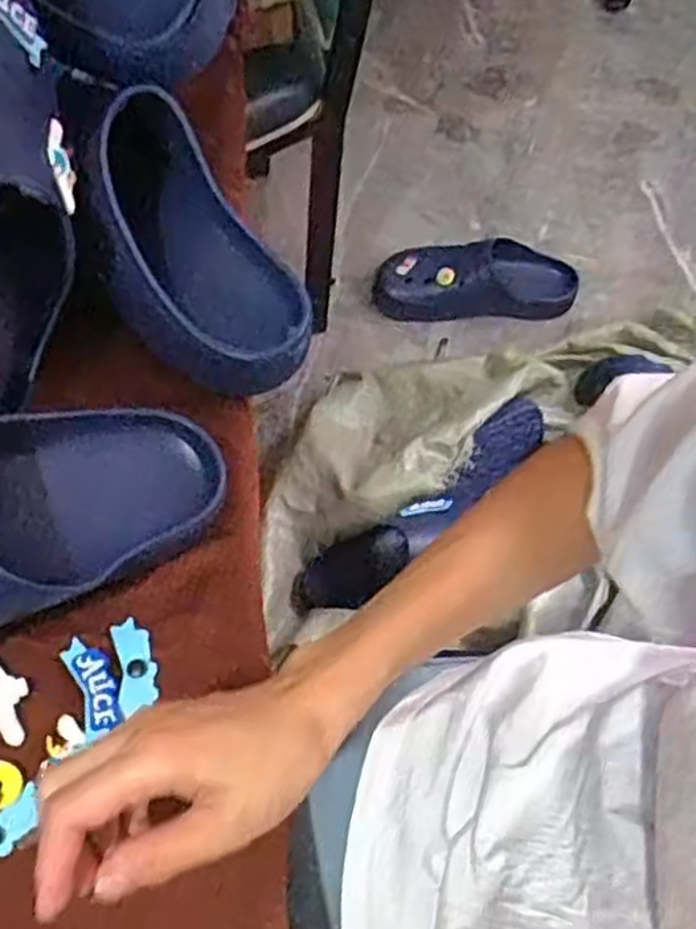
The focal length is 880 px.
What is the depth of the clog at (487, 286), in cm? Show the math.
Edge pixels: (371, 283), (579, 279)
Physical span ≈ 31.7 cm
Span in the image = √((579 − 371)² + (283 − 279)²) = 208 px
Distance = focal length × physical span / span in the image = 880 × 31.7 / 208 = 134.1 cm
